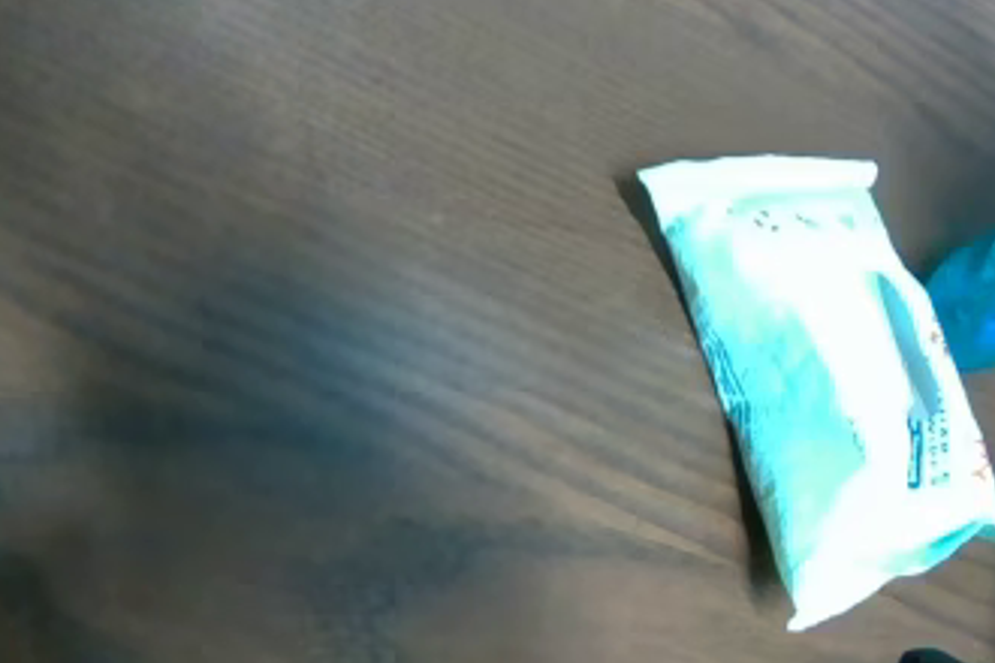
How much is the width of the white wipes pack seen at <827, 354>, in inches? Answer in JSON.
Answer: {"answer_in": 2.2}
